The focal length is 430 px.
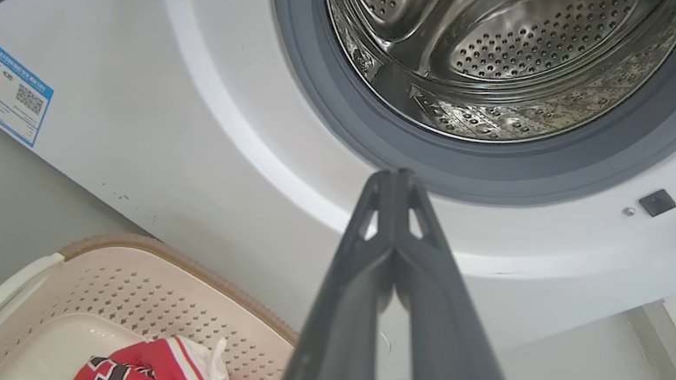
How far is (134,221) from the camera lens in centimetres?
54.6

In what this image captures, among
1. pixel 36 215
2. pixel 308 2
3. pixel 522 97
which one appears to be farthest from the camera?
pixel 522 97

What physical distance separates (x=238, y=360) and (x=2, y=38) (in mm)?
381

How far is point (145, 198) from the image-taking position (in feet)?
1.65

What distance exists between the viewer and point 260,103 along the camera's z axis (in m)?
0.39

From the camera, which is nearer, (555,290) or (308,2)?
(308,2)

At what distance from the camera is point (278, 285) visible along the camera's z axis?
53.9 centimetres

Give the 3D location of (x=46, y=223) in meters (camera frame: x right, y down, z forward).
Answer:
(-0.316, 0.036, 0.518)

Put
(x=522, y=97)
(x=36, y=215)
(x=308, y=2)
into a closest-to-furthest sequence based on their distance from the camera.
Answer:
1. (x=308, y=2)
2. (x=36, y=215)
3. (x=522, y=97)

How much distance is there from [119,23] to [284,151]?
165mm

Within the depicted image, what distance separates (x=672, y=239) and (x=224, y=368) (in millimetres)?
449

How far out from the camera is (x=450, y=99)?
2.306 ft

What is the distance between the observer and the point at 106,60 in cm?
38.4

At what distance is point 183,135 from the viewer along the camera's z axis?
1.359ft

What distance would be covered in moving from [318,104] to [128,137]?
20.0cm

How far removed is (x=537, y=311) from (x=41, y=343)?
48.9 cm

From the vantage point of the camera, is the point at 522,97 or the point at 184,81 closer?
the point at 184,81

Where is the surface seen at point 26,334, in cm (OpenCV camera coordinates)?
(-28.2, 13.1, 43.8)

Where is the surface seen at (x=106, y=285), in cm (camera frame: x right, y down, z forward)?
(-22.1, 9.1, 45.5)

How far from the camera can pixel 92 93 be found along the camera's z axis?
1.368ft

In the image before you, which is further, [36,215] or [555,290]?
[36,215]

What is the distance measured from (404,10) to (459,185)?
1.320 feet

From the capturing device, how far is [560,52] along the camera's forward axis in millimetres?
635
